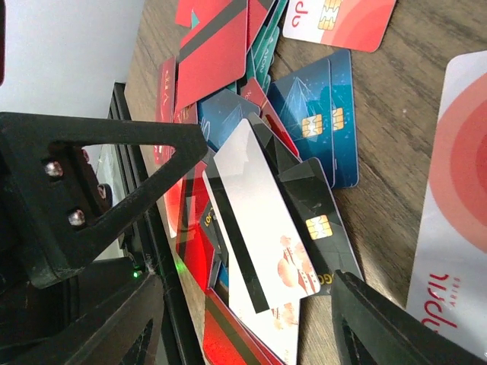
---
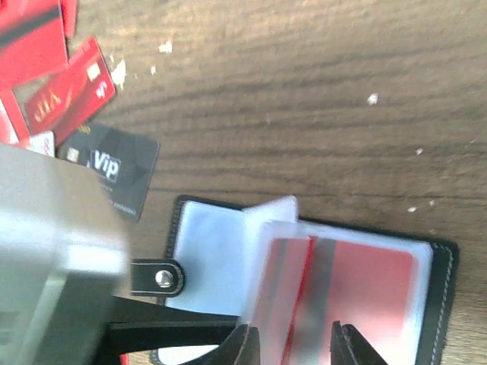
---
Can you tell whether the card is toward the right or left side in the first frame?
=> Right
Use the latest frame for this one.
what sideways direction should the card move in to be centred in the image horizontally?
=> Right
